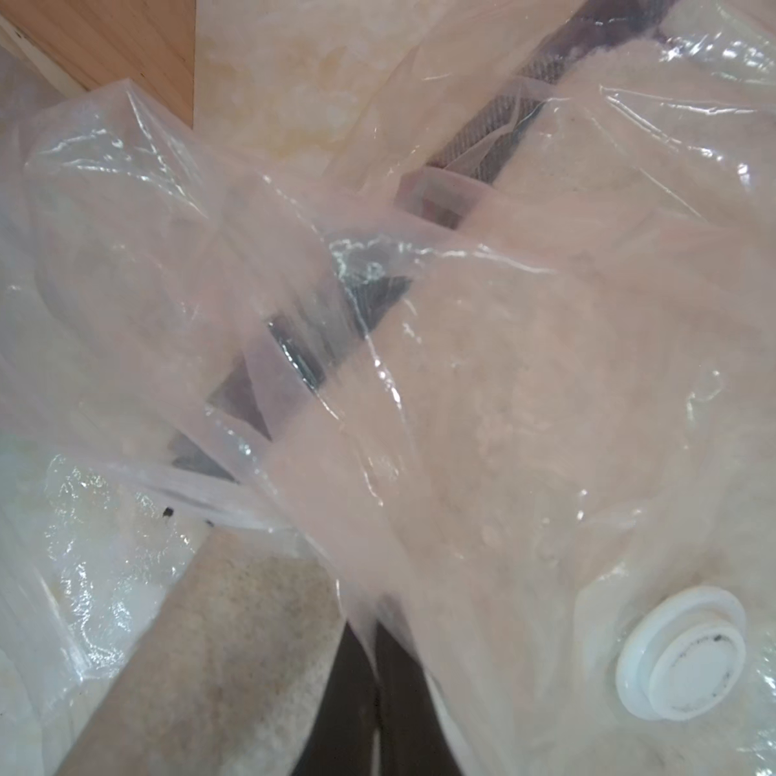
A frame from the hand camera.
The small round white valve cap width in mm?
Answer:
54
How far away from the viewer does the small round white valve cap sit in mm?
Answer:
186
